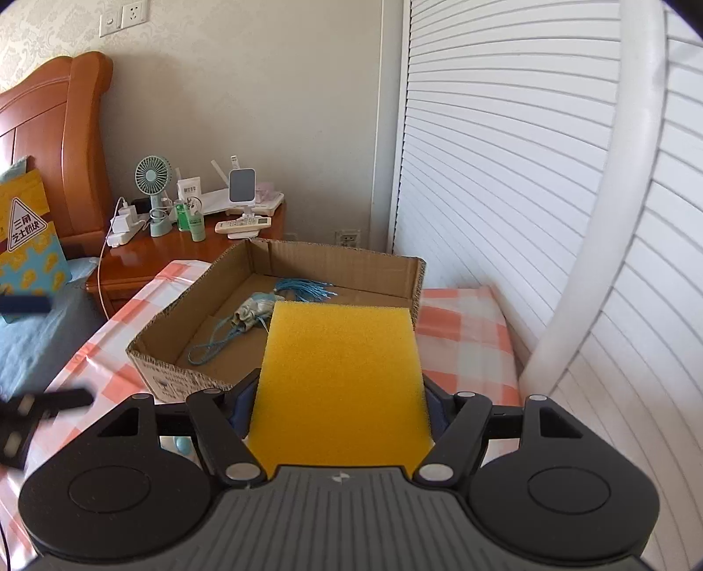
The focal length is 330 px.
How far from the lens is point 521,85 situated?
30.9 centimetres

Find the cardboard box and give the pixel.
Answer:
(176,365)

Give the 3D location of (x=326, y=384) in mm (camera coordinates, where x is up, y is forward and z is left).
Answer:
(-32, 123, 6)

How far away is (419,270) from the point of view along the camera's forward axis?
38.2 cm

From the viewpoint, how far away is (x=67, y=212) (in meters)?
0.641

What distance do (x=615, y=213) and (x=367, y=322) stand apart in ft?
0.736

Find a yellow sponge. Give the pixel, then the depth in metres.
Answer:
[341,378], 0.126 metres

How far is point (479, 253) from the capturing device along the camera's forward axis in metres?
0.503

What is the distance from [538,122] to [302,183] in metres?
0.741

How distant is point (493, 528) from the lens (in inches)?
1.66

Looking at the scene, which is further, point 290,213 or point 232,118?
point 290,213

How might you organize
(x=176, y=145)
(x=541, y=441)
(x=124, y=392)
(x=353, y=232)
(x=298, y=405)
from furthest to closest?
(x=353, y=232)
(x=176, y=145)
(x=124, y=392)
(x=298, y=405)
(x=541, y=441)

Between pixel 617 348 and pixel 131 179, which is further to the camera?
pixel 131 179

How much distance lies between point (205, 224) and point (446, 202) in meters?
0.584

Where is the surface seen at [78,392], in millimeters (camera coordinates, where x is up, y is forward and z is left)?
(-113, 293, 323)

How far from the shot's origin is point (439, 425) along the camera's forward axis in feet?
0.342

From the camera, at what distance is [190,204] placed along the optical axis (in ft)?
2.157

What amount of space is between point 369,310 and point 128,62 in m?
1.033

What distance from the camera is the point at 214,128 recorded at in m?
0.790
